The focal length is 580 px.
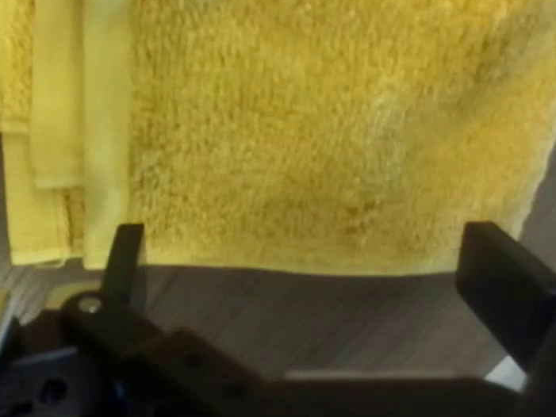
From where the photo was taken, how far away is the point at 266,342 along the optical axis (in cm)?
22.7

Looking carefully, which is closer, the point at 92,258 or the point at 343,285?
the point at 92,258

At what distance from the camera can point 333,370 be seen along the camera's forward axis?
0.246 m

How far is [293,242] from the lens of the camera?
7.65 inches

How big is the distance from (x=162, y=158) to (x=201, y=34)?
0.123 ft

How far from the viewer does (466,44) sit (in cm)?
17.7

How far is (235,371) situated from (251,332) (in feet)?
0.441

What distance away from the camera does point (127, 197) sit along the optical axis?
0.168m

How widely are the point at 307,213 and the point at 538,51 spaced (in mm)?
84

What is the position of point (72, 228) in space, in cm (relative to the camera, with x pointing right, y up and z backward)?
(-6.2, -0.6, -17.1)

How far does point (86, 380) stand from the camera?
0.350 ft

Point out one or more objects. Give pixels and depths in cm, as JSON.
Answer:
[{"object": "cloth", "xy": [304, 78], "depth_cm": 16.8}]

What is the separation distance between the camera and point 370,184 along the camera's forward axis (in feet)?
0.626

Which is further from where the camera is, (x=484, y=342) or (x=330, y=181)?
(x=484, y=342)

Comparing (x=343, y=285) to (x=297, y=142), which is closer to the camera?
(x=297, y=142)

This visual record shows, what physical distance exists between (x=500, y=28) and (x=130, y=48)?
0.108 meters

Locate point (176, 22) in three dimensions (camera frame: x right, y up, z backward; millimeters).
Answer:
(-26, 49, -148)

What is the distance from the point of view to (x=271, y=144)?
0.175 meters
